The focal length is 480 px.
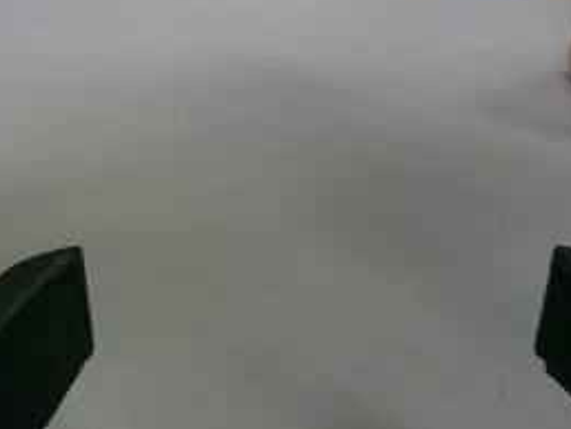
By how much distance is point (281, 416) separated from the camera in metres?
0.142

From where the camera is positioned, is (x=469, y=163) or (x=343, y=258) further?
(x=469, y=163)

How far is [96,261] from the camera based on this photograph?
19.3 cm

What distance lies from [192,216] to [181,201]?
0.040ft

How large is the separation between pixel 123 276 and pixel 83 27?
267 millimetres

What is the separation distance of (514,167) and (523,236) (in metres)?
0.044

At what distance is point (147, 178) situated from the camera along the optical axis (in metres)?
0.230

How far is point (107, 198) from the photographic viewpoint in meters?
0.221

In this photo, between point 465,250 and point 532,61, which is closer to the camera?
point 465,250

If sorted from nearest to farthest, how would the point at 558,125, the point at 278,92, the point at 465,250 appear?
1. the point at 465,250
2. the point at 558,125
3. the point at 278,92

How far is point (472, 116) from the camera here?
0.251 meters

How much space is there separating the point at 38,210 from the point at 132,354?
98 millimetres

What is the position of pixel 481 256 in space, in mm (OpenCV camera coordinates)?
(74, 16, 184)

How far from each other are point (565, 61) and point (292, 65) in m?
0.159

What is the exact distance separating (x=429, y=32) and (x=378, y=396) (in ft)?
0.851

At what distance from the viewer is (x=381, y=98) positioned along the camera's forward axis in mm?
268

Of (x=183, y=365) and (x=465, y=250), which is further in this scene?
(x=465, y=250)

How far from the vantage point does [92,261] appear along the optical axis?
19.3 centimetres

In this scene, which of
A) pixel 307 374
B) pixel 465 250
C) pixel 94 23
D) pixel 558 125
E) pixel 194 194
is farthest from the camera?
pixel 94 23

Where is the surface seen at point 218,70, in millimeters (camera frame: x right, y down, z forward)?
(-42, -91, 306)

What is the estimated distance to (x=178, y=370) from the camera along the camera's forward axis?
155 mm

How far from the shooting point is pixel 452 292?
6.79 inches

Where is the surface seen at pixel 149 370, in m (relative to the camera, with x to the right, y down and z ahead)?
(-0.045, 0.051, 0.156)
